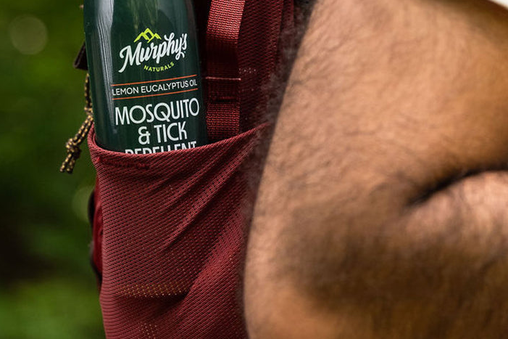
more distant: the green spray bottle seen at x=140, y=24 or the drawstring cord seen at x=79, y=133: The drawstring cord.
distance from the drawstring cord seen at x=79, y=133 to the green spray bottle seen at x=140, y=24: 0.121 m.
